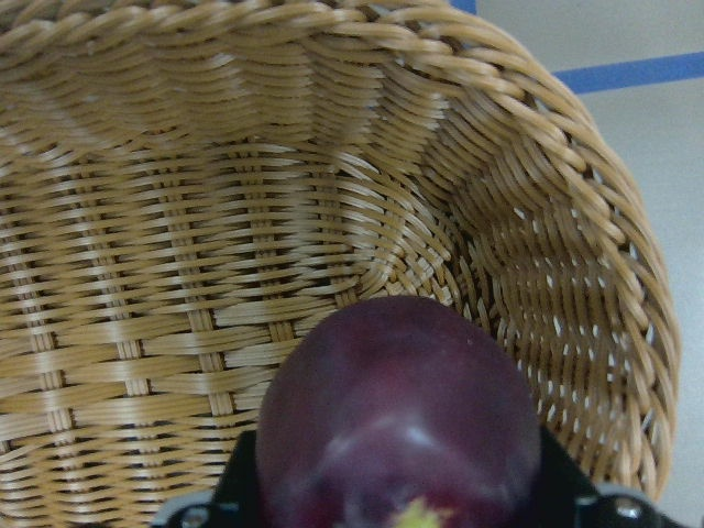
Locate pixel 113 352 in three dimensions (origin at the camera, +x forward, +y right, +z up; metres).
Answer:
(0.212, -0.100, -0.037)

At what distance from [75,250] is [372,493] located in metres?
0.161

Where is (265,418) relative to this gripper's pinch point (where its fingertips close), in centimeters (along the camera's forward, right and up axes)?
(-2.5, -3.5, 1.7)

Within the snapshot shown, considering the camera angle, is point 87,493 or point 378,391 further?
point 87,493

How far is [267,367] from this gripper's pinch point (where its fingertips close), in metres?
0.074

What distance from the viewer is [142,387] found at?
0.214 metres

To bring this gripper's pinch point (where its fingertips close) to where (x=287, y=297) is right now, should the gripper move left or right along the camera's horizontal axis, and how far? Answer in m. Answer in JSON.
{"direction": "left", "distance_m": 0.039}

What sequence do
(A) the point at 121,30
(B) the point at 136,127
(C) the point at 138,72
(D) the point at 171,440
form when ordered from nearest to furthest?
(A) the point at 121,30 < (C) the point at 138,72 < (B) the point at 136,127 < (D) the point at 171,440

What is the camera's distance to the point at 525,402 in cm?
13.8

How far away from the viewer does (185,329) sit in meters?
0.211

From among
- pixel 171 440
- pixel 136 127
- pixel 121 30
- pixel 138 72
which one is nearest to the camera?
pixel 121 30

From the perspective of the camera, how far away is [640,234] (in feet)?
0.488

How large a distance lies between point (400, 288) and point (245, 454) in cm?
9.9

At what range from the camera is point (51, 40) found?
140 mm

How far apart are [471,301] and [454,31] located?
111 millimetres

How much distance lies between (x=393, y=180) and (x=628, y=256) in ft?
0.308

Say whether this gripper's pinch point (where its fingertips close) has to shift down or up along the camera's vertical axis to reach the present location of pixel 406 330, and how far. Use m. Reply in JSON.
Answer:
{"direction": "up", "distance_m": 0.041}

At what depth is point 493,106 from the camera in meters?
0.149

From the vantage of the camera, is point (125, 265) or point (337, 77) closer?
point (337, 77)

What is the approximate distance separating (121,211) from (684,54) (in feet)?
0.793

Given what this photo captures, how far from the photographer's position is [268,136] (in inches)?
7.91

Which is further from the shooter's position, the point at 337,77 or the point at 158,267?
the point at 158,267

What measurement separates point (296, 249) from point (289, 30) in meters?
0.088

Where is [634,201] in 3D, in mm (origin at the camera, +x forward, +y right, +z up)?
(147, 81, 18)

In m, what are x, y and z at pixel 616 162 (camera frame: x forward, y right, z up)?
(0.145, 0.074, 0.029)

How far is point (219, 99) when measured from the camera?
6.94 inches

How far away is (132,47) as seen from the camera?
0.149 m
